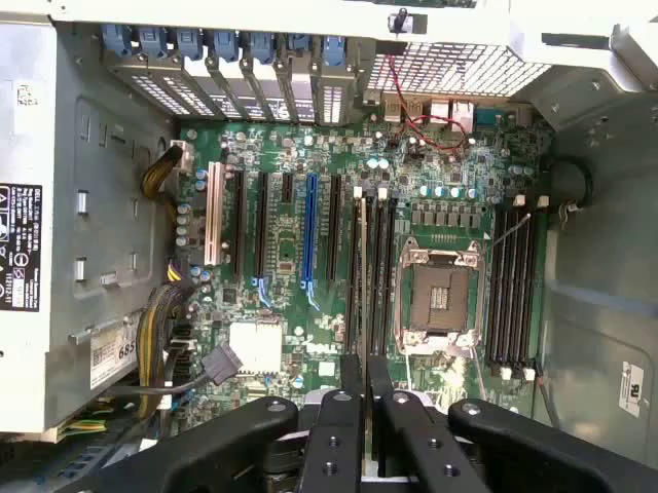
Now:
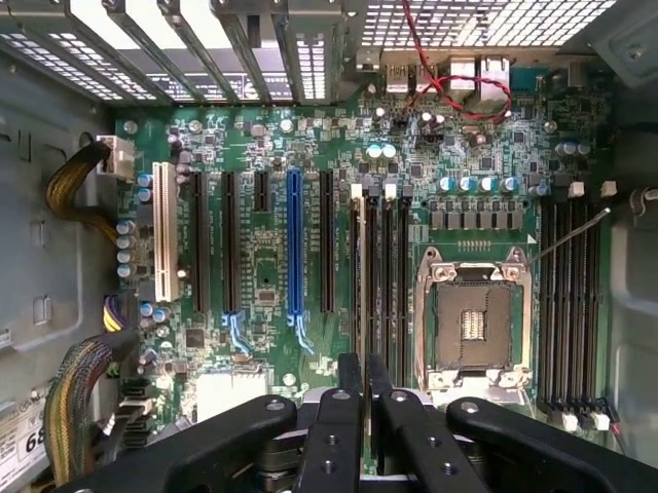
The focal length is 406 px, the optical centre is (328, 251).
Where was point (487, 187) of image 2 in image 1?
[455, 195]
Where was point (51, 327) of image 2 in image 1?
[136, 275]
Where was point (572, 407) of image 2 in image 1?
[509, 362]
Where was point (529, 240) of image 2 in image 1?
[485, 237]
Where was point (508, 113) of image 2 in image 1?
[473, 141]
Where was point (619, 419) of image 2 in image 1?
[543, 374]
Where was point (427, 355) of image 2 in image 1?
[403, 319]
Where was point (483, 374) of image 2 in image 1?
[445, 335]
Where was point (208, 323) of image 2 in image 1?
[240, 284]
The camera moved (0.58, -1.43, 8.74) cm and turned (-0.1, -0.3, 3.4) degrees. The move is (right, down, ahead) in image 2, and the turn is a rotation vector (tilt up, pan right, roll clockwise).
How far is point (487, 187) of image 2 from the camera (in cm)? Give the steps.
Match in image 1: (455, 195)
Lens distortion: small
With the camera's turn undone = (455, 195) rotated by (0.1, 0.3, -3.4) degrees = (454, 187)
Parallax in x = 454 − 487 = -33 px
Pixels from centre = 454 − 328 = 126 px
Depth = (focal length × move right − pixels from centre × move ahead) / parallax = (406 × 0.58 − 126 × 8.74) / (-33) = (235.48 − 1101.24) / (-33) = -865.76 / (-33) = 26.2 cm
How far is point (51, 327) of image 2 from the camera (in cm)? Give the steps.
Match in image 1: (136, 275)
Lens distortion: small
With the camera's turn undone = (136, 275) rotated by (0.1, 0.3, -3.4) degrees = (140, 285)
Parallax in x = 140 − 51 = 89 px
Pixels from centre = 140 − 328 = -188 px
Depth = (focal length × move right − pixels from centre × move ahead) / parallax = (406 × 0.58 − (-188) × 8.74) / 89 = (235.48 − (-1643.12)) / 89 = 1878.6 / 89 = 21.1 cm
